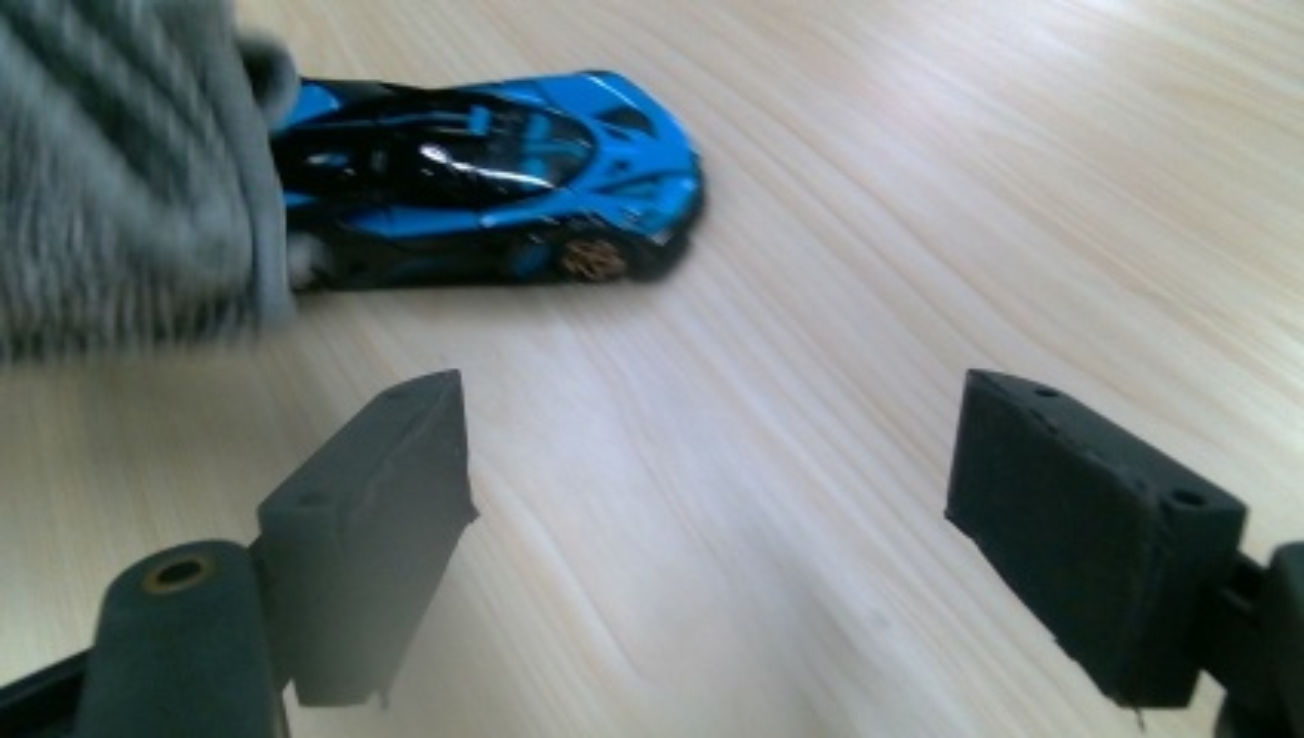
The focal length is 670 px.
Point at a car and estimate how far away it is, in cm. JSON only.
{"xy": [524, 179], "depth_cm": 18.6}
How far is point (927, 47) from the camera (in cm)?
24.7
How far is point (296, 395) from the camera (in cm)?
18.2
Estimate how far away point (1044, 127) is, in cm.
22.4
